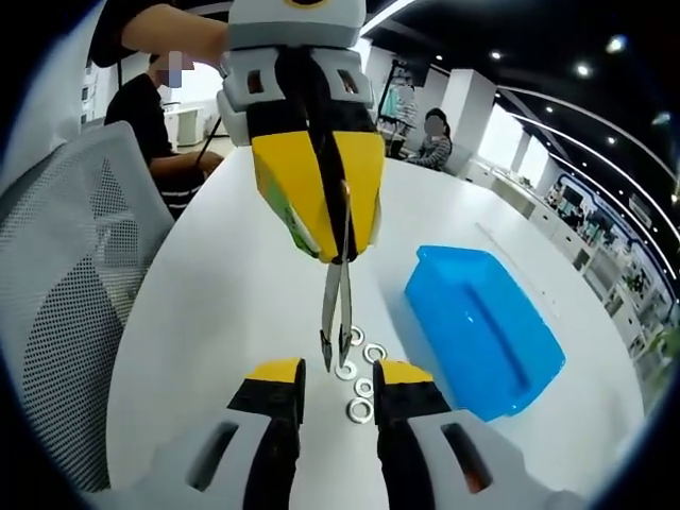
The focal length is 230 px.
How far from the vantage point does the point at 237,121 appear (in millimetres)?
69

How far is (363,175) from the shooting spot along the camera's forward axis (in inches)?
2.92

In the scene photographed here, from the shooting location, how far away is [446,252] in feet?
0.69

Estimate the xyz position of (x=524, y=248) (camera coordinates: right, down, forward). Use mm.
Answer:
(478, -29, 440)

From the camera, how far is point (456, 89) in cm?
290.1

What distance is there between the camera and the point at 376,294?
0.21 metres

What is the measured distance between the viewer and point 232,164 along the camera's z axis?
0.42 meters

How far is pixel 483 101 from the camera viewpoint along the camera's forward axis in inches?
109.29

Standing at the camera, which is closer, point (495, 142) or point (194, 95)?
point (194, 95)

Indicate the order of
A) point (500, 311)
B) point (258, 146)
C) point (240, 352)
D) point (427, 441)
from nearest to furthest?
point (427, 441) < point (258, 146) < point (240, 352) < point (500, 311)

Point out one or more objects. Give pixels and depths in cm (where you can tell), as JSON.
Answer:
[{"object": "washers", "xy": [363, 388], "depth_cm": 13.8}, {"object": "tweezers", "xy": [329, 300]}, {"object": "container", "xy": [483, 330], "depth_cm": 19.9}, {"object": "table", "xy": [214, 320], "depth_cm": 15.1}]

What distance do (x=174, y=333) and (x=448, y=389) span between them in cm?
22.0

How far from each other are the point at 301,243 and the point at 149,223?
0.817 ft

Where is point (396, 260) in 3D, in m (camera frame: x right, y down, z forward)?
(0.067, 0.002, 0.265)

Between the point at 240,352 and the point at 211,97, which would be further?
the point at 211,97

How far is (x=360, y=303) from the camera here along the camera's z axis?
0.661 ft

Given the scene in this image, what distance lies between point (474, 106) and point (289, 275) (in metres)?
4.61

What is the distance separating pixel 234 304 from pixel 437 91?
521.9cm
